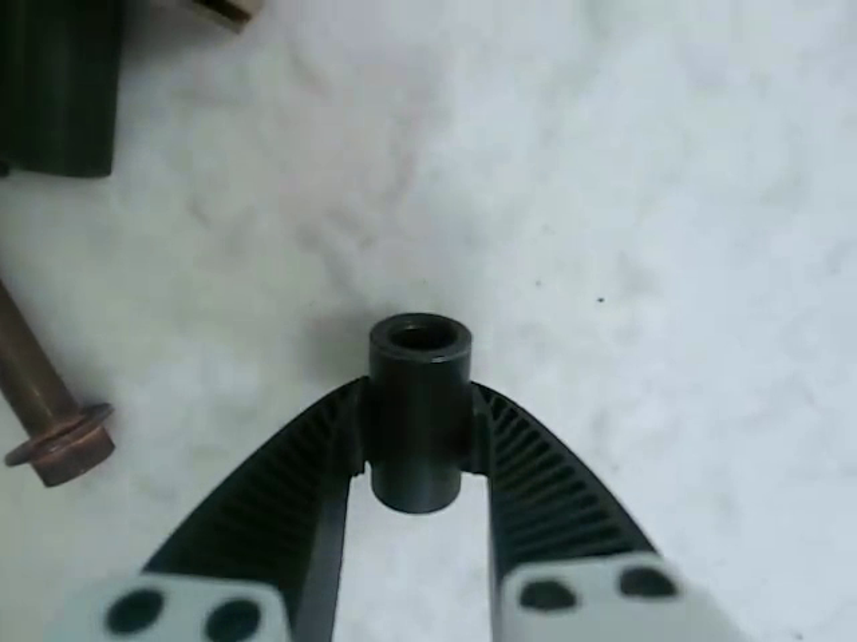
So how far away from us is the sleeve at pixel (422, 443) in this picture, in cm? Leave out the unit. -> 11.3
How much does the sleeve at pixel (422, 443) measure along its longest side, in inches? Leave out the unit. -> 1.6
